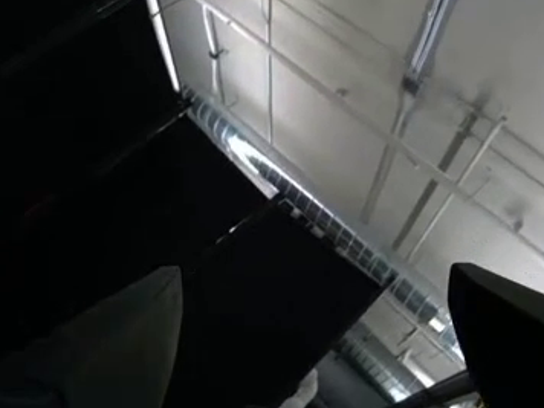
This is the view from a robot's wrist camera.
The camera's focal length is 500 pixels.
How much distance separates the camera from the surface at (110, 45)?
1.7 meters

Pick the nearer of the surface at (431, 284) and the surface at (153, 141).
The surface at (153, 141)

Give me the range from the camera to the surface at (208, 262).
1.7 meters

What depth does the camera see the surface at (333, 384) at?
4.3 meters

